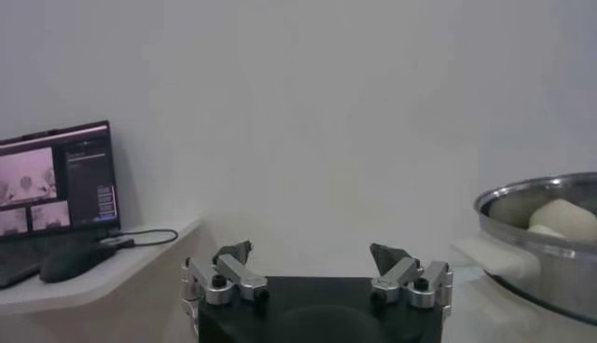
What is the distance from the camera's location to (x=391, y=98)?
639mm

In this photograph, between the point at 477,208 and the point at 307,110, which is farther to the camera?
the point at 307,110

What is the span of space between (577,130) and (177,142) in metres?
0.835

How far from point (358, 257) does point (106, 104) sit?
2.187 feet

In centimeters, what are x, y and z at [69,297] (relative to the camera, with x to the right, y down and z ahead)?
(-28.3, 15.3, 37.2)

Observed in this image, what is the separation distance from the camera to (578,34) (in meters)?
0.590

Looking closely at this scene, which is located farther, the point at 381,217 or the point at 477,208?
the point at 381,217

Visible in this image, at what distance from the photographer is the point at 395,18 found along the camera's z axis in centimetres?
62.0

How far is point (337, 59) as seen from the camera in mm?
639

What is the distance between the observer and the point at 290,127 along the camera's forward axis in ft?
2.178

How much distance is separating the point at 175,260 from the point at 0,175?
438 millimetres

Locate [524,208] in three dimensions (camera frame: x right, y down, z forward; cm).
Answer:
(32.9, 5.2, 44.4)

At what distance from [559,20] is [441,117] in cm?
28.2

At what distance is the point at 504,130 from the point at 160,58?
0.745 meters

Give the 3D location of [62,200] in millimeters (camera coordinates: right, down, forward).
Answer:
(-527, 62, 675)

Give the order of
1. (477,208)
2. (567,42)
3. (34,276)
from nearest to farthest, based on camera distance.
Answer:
(477,208), (34,276), (567,42)

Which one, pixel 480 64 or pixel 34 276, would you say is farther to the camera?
pixel 480 64

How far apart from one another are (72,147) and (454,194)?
84.2 cm

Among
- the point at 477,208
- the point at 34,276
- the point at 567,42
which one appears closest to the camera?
the point at 477,208

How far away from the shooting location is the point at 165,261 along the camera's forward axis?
2.393 feet

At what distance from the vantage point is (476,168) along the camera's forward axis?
64.0cm

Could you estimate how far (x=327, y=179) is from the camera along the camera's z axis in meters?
0.671

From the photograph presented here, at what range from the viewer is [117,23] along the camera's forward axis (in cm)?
66.9
